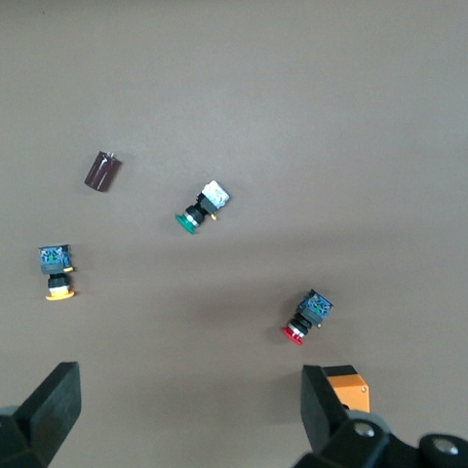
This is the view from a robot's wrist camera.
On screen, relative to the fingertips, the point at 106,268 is higher.
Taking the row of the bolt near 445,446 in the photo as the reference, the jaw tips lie above it.
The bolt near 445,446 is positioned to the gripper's right.
